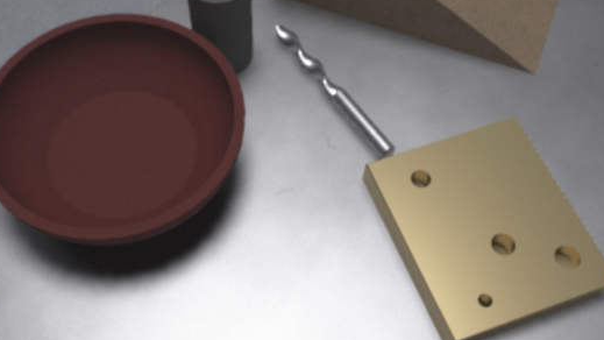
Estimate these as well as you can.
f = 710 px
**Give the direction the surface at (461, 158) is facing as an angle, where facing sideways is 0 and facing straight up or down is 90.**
approximately 90 deg

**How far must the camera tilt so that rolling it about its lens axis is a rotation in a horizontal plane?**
approximately 31 deg

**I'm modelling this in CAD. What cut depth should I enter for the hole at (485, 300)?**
approximately 0.9 cm

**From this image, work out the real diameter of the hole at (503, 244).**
approximately 0.9 cm

